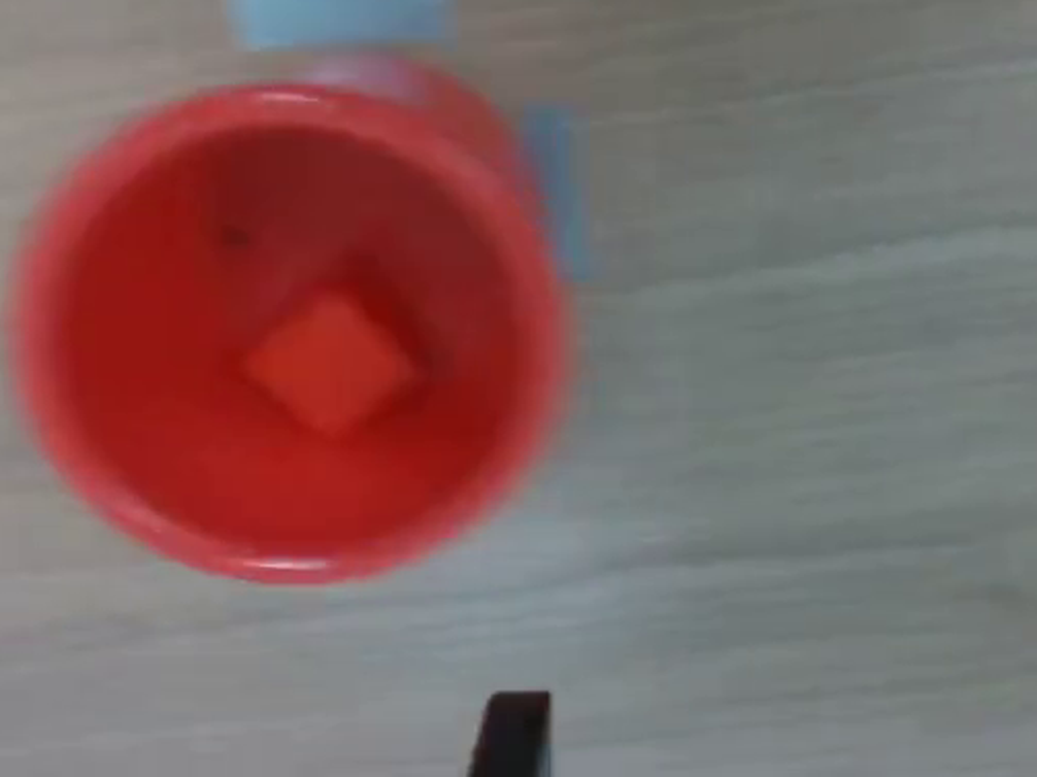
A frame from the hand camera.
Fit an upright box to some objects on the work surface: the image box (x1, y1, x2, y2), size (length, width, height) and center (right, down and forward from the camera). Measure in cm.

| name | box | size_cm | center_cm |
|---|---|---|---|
| red cup | [10, 58, 567, 583] | [9.2, 9.0, 7.4] | [-3.6, -2.2, 25.7] |

